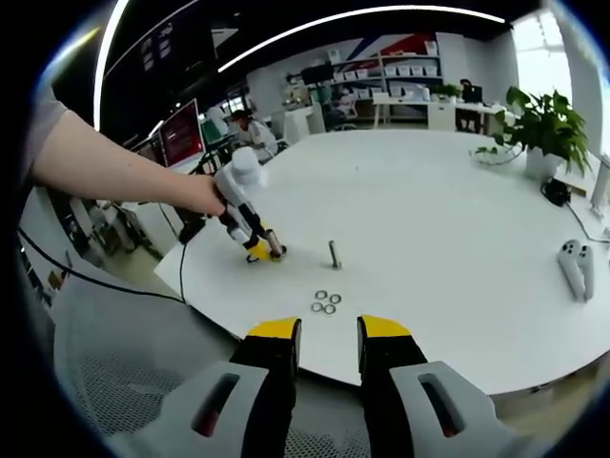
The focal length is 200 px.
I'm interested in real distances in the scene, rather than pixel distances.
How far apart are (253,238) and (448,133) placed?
43.91 inches

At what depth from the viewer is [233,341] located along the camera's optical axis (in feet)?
0.898

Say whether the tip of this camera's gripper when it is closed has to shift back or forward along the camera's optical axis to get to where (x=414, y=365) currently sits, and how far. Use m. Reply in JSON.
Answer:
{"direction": "back", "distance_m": 0.070}

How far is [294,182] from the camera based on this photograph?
2.204 ft

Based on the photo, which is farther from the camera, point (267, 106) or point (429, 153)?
point (267, 106)

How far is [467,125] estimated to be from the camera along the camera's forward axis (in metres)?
2.590

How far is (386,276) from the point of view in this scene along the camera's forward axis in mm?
309

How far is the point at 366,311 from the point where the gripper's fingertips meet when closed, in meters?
0.167

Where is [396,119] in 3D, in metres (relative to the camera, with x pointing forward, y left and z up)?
(4.109, -1.836, 2.633)

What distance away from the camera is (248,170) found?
268 millimetres

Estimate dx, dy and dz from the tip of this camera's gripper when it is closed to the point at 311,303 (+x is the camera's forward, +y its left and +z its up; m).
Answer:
(0.174, 0.025, -0.062)

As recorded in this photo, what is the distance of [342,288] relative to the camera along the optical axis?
31.2cm

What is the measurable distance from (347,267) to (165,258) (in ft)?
1.884

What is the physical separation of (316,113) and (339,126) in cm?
79.7

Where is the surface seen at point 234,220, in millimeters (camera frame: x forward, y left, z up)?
(311, 139, 13)

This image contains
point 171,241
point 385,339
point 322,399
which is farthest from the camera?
point 171,241

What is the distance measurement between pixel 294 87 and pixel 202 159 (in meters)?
4.383

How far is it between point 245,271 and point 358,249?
232 millimetres

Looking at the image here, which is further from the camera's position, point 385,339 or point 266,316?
point 266,316

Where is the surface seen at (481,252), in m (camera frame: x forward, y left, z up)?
(0.284, -0.301, -0.043)

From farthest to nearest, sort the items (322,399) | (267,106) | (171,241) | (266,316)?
(267,106)
(171,241)
(266,316)
(322,399)

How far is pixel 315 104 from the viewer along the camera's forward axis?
347.3cm

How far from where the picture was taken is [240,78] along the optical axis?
4136mm

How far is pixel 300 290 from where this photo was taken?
1.069 feet

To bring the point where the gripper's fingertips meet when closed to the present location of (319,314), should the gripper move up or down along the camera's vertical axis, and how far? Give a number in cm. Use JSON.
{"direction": "down", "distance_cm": 7.3}

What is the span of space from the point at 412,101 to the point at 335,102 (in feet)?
7.742

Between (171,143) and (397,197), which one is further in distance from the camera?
(171,143)
